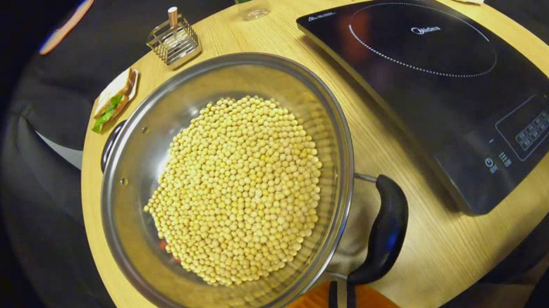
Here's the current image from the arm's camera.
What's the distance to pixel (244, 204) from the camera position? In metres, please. ~0.189 m
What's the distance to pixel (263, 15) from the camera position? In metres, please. ~0.350 m
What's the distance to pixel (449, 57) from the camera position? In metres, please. ~0.148 m
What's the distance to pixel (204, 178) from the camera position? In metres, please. ~0.210 m
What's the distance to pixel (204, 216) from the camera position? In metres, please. ~0.195 m
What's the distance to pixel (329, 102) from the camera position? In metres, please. ~0.147 m
